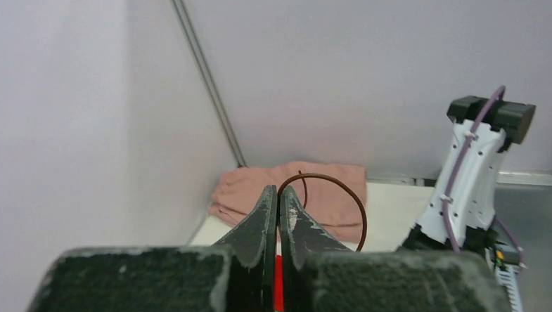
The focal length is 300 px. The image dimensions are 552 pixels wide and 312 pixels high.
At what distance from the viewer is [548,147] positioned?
77.5 centimetres

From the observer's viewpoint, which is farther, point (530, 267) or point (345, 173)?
point (345, 173)

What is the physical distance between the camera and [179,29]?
0.914 m

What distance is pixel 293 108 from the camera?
0.992 m

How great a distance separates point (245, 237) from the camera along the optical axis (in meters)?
0.084

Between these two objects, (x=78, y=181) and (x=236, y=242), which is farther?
(x=78, y=181)

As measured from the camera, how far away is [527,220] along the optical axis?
2.384 feet

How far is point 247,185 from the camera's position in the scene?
3.433 ft

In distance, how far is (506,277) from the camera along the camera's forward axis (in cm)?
63.7

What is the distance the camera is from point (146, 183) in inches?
32.71

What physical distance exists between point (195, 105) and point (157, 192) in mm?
305

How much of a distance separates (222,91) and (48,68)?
0.528m

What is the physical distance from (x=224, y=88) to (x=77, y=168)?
523mm

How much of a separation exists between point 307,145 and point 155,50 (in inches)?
21.98

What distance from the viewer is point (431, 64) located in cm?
74.9

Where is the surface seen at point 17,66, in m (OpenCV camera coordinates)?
(-0.464, -0.161, 0.549)

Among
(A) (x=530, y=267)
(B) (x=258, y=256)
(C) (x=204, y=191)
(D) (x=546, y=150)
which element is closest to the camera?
(B) (x=258, y=256)

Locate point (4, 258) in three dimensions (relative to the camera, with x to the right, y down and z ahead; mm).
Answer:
(-484, 184, 553)

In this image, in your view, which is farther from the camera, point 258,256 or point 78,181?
point 78,181

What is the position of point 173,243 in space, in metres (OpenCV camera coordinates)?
(-0.310, 0.265, 0.927)

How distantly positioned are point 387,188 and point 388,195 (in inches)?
1.13

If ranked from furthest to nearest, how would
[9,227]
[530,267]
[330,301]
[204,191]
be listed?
1. [204,191]
2. [530,267]
3. [9,227]
4. [330,301]

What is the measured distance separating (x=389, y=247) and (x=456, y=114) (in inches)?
17.35
